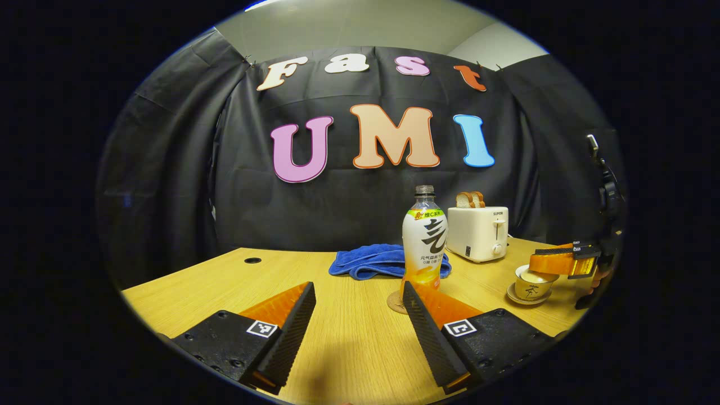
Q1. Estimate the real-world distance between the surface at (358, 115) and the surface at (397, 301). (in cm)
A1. 72.2 cm

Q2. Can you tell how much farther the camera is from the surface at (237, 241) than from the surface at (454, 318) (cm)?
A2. 57.7 cm

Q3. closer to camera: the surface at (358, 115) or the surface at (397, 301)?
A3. The surface at (397, 301)

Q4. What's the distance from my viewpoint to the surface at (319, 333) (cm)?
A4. 17.1 cm

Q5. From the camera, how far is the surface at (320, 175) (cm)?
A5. 66.8 cm

